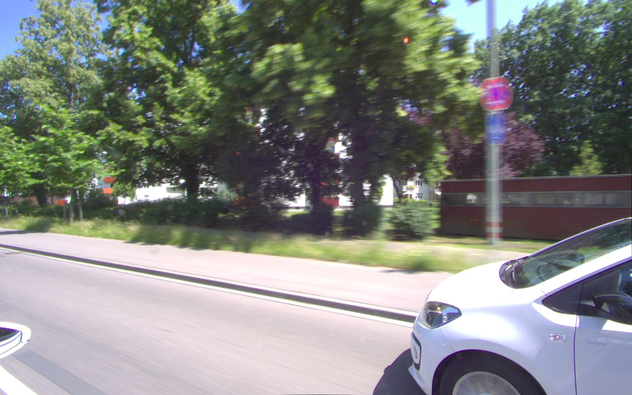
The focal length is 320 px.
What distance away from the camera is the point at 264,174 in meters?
13.6

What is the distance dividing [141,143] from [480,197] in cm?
1702

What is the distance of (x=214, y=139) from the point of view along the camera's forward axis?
1713cm

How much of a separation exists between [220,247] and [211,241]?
0.59m

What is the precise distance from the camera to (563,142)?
37251 millimetres

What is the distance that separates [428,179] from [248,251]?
10.3m

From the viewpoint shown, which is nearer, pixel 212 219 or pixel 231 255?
pixel 231 255

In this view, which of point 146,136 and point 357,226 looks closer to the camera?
point 357,226

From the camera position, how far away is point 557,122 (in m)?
34.7

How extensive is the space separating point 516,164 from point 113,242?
26445 mm

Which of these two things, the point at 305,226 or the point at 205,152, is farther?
the point at 205,152

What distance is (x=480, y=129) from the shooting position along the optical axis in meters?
12.7

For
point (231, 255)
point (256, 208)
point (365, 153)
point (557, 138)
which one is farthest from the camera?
point (557, 138)

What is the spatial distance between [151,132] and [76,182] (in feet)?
15.2

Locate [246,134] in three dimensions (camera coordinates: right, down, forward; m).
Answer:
(-5.53, -5.24, 25.67)

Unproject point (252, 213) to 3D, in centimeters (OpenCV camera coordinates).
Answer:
(-284, 44, 1442)

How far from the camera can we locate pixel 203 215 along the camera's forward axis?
16252 mm

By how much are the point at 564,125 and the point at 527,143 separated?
1390 centimetres

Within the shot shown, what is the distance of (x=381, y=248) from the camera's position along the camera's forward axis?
722 cm

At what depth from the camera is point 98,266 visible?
26.3 ft

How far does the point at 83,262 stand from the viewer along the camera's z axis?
28.0ft

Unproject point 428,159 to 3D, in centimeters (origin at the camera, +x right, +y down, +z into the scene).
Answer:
(574, -218, 1649)

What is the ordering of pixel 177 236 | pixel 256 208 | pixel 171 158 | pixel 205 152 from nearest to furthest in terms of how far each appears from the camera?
pixel 177 236 < pixel 256 208 < pixel 205 152 < pixel 171 158
